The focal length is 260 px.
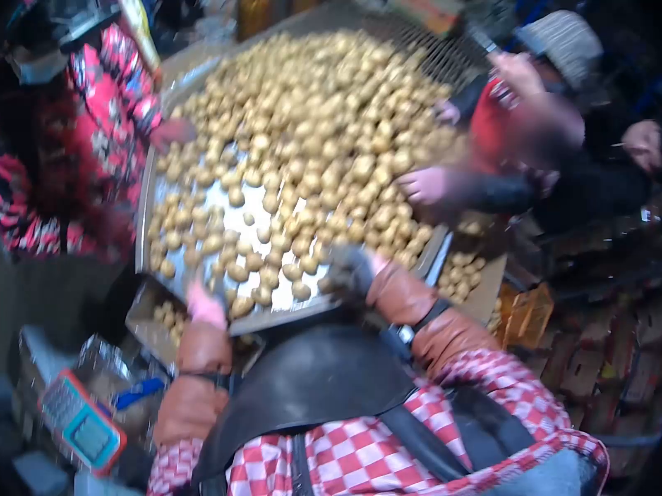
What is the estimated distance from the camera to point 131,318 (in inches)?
23.99

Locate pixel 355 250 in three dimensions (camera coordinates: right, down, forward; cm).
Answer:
(4.5, 0.5, 48.0)

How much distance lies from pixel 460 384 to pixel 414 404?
81 millimetres

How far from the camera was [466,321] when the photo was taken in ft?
1.214

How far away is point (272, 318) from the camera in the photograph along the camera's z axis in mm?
566

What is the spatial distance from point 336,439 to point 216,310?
1.237 feet

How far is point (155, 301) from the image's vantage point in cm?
73.5

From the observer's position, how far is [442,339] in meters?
0.362

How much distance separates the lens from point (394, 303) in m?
0.416

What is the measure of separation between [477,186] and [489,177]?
40mm

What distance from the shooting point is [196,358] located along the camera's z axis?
37.5cm

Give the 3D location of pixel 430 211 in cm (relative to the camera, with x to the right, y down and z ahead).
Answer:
(27.7, -10.2, 66.5)

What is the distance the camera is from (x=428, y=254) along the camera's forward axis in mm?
666

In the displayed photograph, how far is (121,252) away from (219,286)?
1.526 feet

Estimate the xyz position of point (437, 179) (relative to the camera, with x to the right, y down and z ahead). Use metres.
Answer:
(0.270, -0.173, 0.588)

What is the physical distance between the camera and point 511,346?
2.650 ft

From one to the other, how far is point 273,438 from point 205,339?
0.303 m
